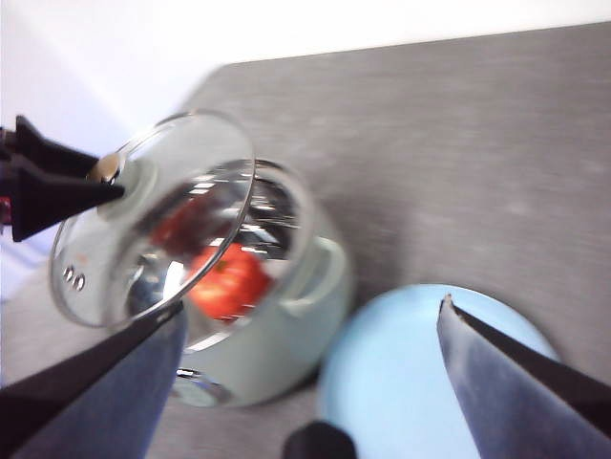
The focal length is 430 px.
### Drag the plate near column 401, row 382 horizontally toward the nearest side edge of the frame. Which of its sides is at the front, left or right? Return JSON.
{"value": "right"}

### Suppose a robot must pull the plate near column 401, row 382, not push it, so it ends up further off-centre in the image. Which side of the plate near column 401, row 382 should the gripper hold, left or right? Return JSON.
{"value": "right"}

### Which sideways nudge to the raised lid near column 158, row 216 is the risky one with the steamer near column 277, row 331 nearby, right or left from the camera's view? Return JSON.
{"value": "right"}

